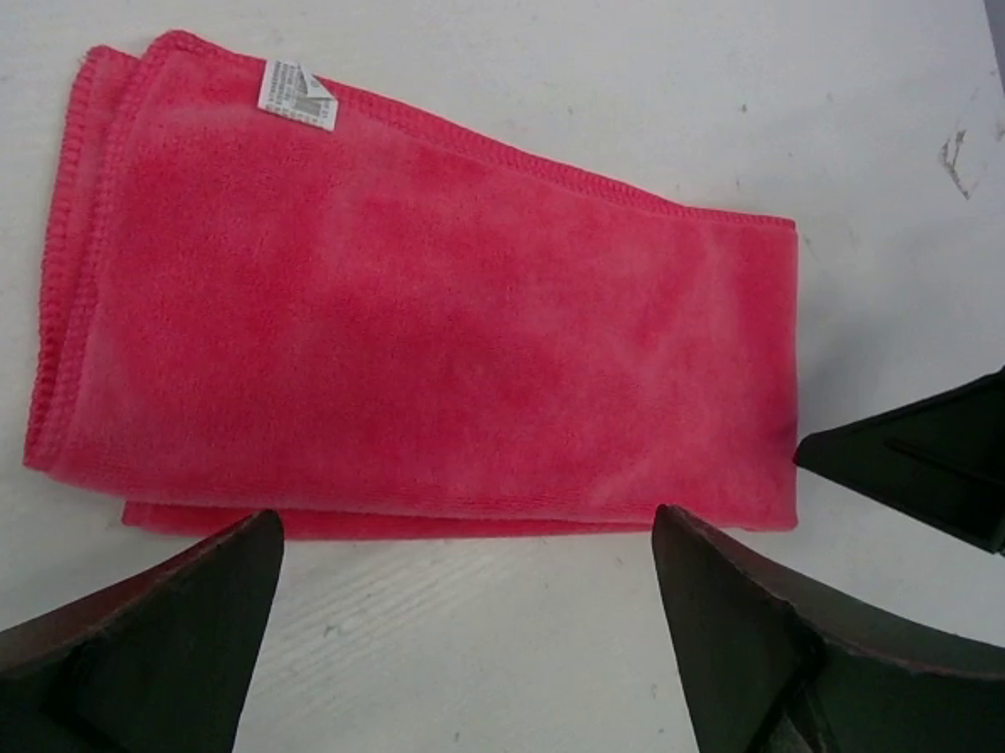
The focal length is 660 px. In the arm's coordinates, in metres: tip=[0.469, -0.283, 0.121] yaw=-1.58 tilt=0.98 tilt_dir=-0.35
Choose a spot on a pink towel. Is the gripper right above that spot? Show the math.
Pink towel: at (384, 326)
Spot straight below the gripper: (361, 492)
Gap right in the image ≈ 0.008 m
Gap up in the image ≈ 0.059 m
Image right, in the arm's axes = (cos(yaw), sin(yaw)) = (cos(-1.58), sin(-1.58)) = (-0.009, -1.000)
Image up, in the arm's axes = (-sin(yaw), cos(yaw)) = (1.000, -0.009)
Move = gap right * image right + gap up * image up = 0.008 * (-0.009, -1.000) + 0.059 * (1.000, -0.009) = (0.059, -0.009) m
New position = tip + move = (0.469, -0.283) + (0.059, -0.009) = (0.528, -0.292) m
Length of the move = sqrt(0.059^2 + (-0.009)^2) = 0.060 m
Lined up (within 0.02 m)? 0.060 >= 0.02, so no
